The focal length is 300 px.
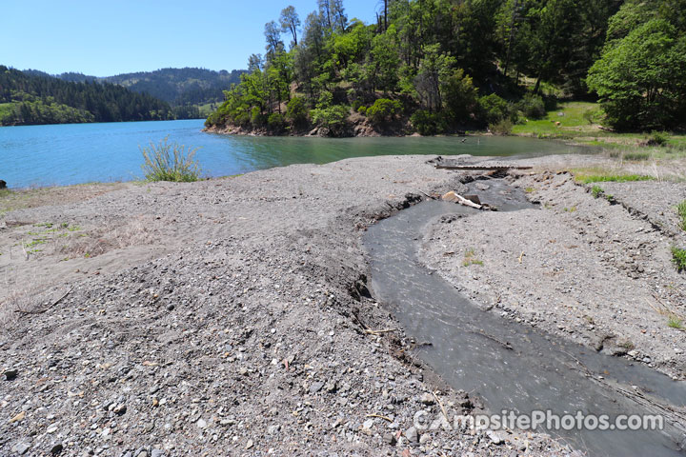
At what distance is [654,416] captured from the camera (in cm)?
563

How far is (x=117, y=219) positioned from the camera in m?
13.9

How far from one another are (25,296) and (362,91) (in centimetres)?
7373

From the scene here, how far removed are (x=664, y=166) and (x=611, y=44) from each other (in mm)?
53343

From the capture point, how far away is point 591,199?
1551cm

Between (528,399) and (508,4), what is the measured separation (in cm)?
9501

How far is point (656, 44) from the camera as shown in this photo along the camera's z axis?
4228 centimetres

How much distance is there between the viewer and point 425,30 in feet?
235

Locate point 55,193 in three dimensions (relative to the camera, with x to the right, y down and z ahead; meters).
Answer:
(-19.69, -2.38, 20.36)

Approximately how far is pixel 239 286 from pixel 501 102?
6890 centimetres

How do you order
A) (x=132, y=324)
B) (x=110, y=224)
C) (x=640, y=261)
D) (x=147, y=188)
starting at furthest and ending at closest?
1. (x=147, y=188)
2. (x=110, y=224)
3. (x=640, y=261)
4. (x=132, y=324)

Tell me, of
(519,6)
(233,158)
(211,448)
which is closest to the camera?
(211,448)

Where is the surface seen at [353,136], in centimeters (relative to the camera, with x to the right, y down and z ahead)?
(239, -2004, 6475)

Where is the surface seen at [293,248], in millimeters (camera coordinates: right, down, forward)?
(-1771, 739, 10719)

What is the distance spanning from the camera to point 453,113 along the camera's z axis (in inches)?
2440

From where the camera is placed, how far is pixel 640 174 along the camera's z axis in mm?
17578

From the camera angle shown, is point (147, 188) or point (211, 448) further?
point (147, 188)

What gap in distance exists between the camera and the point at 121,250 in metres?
10.4

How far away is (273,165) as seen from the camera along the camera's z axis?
3506 cm

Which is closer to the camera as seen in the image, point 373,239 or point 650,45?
point 373,239

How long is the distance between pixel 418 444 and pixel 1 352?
319 inches

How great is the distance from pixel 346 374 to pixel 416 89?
228 ft

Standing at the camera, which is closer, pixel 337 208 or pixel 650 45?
pixel 337 208
